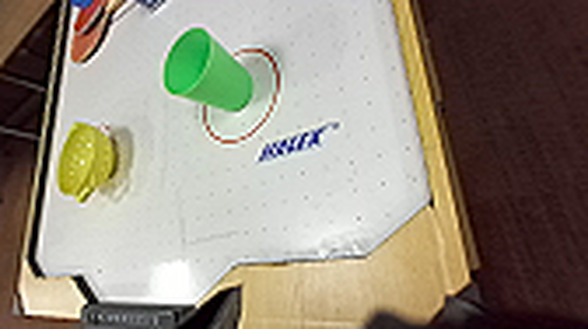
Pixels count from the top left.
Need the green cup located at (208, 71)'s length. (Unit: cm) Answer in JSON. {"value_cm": 9.9}
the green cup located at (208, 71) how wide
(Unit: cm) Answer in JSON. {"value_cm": 6.1}
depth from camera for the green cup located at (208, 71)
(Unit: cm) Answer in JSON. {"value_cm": 31.6}
